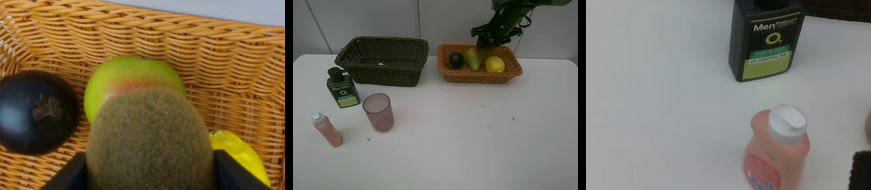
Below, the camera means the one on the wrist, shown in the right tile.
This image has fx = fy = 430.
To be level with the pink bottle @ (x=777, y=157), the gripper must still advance 18 cm.
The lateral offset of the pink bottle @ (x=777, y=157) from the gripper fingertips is 6 cm to the right.
